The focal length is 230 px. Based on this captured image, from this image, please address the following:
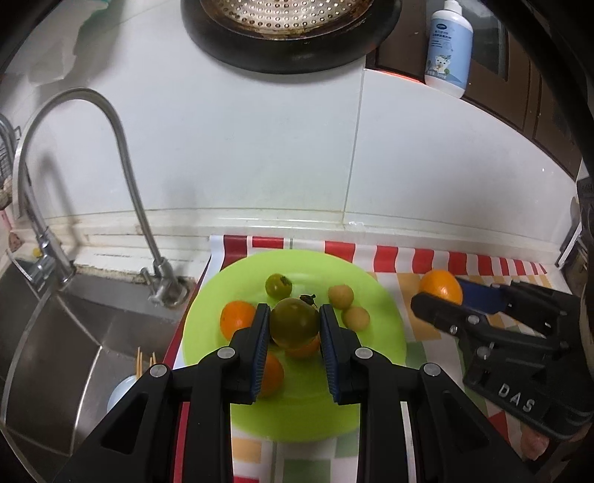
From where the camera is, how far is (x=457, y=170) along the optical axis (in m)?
0.241

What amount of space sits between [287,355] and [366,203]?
0.688 ft

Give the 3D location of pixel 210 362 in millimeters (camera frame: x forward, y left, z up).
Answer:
(70, 29, -38)

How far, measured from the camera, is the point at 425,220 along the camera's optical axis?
0.298 meters

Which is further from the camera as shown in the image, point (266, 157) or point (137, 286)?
point (137, 286)

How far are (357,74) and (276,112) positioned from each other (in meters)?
0.099

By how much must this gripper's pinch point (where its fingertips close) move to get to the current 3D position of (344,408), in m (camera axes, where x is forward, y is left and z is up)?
(0.021, -0.041, -0.093)

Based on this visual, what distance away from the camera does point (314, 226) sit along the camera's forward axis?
0.298 meters

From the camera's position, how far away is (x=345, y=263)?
0.278 metres

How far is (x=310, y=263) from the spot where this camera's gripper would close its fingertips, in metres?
0.154

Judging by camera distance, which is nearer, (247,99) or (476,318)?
(476,318)

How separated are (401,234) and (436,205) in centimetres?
7.1

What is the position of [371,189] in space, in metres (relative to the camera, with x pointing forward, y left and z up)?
(0.272, -0.098, 0.080)

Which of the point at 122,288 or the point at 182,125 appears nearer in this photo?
the point at 182,125

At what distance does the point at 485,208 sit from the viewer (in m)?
0.273

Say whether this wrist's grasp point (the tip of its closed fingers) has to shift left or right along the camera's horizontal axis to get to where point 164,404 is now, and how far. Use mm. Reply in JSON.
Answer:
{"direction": "left", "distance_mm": 40}

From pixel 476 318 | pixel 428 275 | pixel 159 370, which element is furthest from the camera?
pixel 428 275

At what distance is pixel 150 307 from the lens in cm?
25.3

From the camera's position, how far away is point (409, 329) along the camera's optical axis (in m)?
0.228

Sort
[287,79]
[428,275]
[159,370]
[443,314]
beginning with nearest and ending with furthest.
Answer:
[159,370] < [443,314] < [428,275] < [287,79]

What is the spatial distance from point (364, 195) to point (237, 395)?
270 millimetres

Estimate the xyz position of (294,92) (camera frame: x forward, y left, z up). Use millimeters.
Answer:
(199, 0, 169)

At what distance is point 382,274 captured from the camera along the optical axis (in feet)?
0.970

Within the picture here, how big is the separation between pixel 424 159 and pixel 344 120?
0.381ft

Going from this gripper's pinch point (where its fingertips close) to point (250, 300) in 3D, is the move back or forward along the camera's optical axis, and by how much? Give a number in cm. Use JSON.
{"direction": "forward", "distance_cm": 11.3}

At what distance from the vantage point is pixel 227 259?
30.4cm

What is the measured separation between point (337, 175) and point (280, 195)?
0.076 metres
